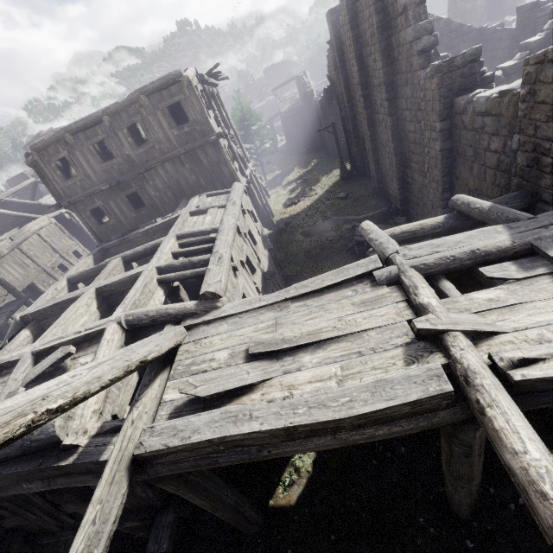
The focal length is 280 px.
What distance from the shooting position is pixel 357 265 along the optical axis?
5.35 meters

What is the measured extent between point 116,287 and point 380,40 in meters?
14.8

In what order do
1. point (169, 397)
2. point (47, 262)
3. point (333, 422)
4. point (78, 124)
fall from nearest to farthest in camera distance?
point (333, 422) → point (169, 397) → point (78, 124) → point (47, 262)

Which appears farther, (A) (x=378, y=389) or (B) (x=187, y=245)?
(B) (x=187, y=245)

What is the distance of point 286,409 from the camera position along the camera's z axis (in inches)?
142

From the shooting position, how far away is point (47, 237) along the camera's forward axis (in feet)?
81.1

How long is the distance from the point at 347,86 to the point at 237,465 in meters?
24.4

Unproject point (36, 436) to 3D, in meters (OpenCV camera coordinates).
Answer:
(-3.78, 2.53, 4.36)

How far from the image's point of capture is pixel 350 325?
441 centimetres

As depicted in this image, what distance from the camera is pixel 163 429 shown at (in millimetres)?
4062

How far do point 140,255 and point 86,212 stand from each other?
8.72m

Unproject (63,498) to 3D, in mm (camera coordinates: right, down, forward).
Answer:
(-3963, 4140, 5145)

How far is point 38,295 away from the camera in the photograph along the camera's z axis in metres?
24.8

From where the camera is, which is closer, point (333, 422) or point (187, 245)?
point (333, 422)

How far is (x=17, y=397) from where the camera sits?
9.52ft

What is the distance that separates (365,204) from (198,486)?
63.9ft

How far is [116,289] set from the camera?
838 centimetres

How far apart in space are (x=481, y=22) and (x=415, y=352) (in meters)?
46.1

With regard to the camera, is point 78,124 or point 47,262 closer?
point 78,124

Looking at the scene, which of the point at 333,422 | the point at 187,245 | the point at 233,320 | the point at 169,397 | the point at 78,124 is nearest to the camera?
the point at 333,422

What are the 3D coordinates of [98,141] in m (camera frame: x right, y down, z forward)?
(-8.99, -6.81, 13.93)

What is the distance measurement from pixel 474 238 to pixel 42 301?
1224cm

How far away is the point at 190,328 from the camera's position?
19.6 feet
